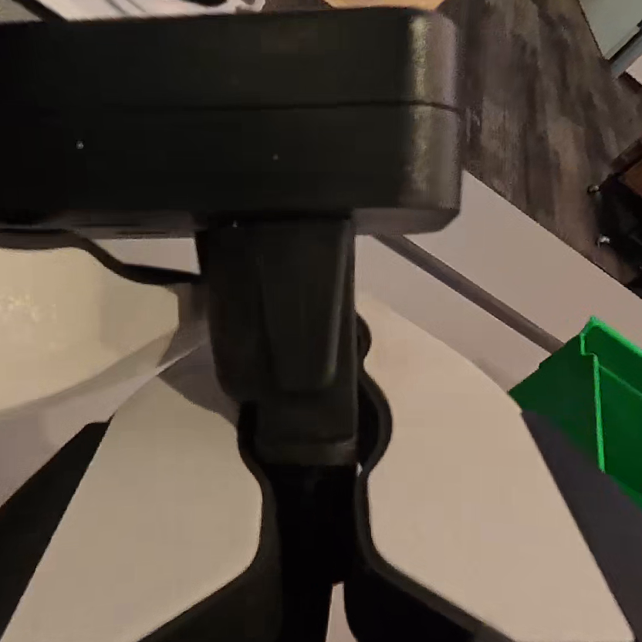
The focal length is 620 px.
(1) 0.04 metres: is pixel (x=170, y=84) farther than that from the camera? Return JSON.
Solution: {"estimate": true}
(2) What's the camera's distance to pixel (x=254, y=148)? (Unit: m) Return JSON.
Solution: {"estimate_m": 0.076}
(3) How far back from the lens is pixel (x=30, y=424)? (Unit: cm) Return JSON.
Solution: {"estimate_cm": 28.5}
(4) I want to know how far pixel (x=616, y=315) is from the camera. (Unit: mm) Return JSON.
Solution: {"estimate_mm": 658}
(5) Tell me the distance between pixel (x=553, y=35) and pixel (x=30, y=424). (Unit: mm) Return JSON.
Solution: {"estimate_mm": 4005}
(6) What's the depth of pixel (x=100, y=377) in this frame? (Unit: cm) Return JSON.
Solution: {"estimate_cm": 9.2}
